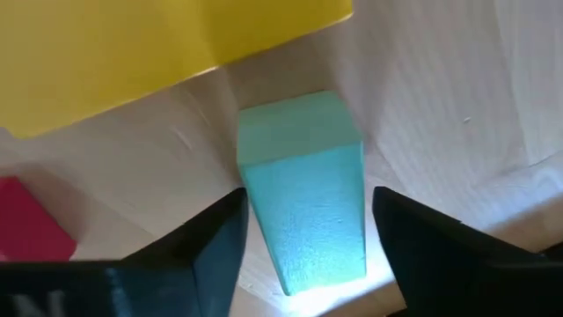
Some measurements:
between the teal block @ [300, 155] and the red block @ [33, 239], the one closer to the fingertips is the teal block.
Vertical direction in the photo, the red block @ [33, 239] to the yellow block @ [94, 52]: up.
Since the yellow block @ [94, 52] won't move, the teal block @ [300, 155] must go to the left in the image to meet it.
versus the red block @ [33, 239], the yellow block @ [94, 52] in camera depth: closer
